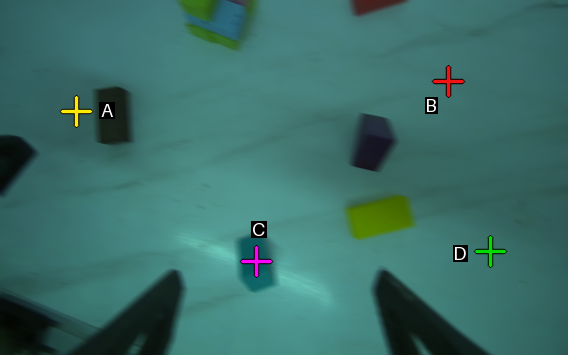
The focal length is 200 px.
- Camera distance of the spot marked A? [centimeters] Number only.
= 25.0
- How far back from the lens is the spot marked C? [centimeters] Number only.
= 20.7
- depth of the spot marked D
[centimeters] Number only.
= 21.4
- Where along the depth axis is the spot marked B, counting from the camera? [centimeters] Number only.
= 22.4
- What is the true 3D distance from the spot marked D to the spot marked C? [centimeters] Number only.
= 25.2
